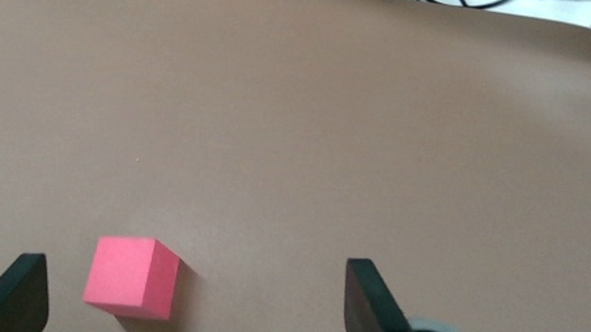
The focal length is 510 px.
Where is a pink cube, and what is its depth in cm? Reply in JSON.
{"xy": [134, 272], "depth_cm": 44.1}
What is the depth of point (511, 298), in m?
0.39
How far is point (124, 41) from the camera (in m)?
0.71
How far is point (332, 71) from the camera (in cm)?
56.9
